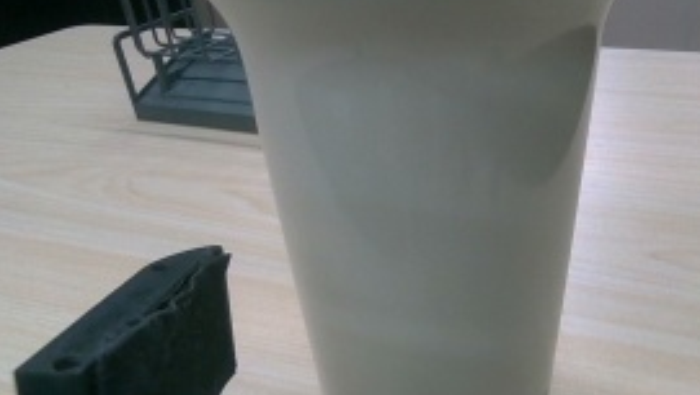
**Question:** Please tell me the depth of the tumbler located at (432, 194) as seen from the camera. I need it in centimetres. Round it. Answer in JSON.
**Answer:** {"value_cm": 11}

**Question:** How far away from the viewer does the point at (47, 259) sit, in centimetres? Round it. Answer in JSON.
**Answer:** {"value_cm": 30}

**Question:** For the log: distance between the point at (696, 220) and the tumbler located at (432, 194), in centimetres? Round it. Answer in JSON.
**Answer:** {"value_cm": 21}

